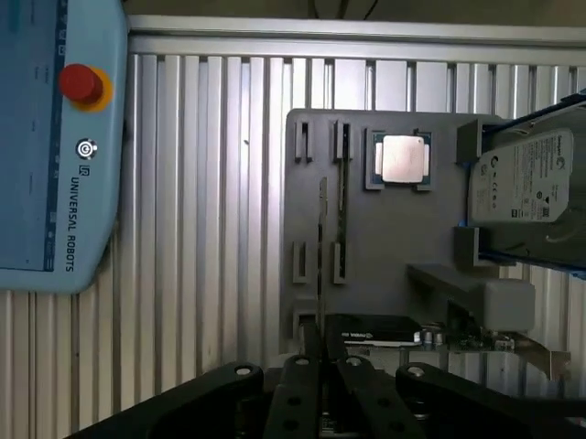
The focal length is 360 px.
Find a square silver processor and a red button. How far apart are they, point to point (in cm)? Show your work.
Square silver processor: pixel (401, 155), depth ~ 32.4 cm
Red button: pixel (80, 84), depth ~ 27.6 cm
Offset across the image ~ 26.7 cm
Depth offset = 32.4 - 27.6 = 4.8 cm
Straight-line distance = sqrt(offset across the image**2 + depth offset**2) = sqrt(26.7**2 + 4.8**2) = 27.1 cm
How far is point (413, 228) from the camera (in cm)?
34.0
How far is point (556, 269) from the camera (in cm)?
23.0
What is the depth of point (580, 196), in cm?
21.2
